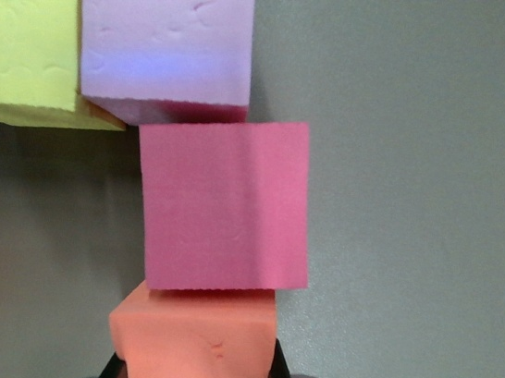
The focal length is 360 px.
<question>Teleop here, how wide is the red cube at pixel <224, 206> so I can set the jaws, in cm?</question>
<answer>5.7</answer>
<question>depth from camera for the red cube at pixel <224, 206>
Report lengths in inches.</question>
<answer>5.0</answer>
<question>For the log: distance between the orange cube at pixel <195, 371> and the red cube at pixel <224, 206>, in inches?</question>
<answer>2.4</answer>
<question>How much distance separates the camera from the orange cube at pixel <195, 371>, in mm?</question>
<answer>128</answer>
